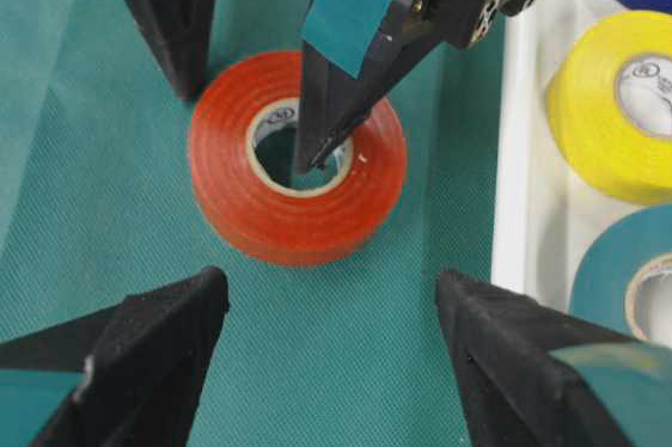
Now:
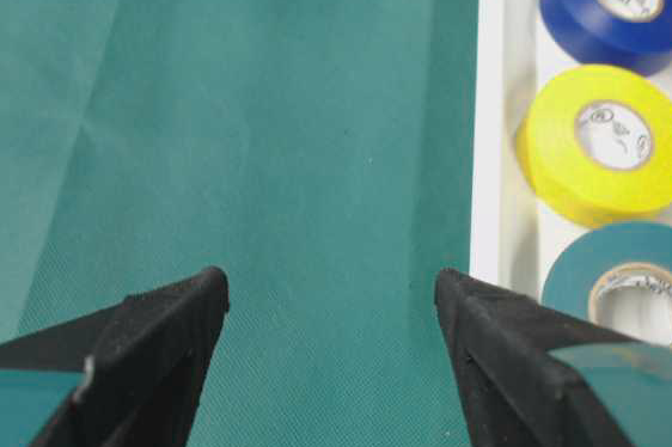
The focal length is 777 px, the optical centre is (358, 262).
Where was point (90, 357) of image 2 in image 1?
on the gripper
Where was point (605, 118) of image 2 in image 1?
[650, 74]
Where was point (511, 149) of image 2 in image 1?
[540, 110]
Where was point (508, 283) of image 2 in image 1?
[534, 268]
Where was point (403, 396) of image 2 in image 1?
[413, 397]
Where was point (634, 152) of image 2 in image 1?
out of view
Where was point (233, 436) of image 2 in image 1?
[224, 445]
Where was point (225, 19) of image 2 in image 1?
out of view
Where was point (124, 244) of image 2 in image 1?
[101, 225]
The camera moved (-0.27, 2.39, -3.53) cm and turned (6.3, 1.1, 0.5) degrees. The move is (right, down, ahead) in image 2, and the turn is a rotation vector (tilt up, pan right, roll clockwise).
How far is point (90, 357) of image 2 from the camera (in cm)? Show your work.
In image 1: it moves with the camera, so can't triangulate
Depth by eye ≈ 9.8 cm
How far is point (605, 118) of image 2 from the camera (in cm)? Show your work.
In image 1: (650, 74)
Lens distortion: small
Corrected for the turn = (650, 74) rotated by (-6.3, -1.1, -0.5) degrees = (626, 161)
Shift in y = 161 − 118 = 43 px
Pixels from centre = 161 − 262 = -101 px
Depth = (focal length × move down − pixels from centre × move ahead) / shift = (777 × 2.39 − (-101) × (-3.53)) / 43 = (1857.03 − 356.53) / 43 = 1500.5 / 43 = 34.9 cm
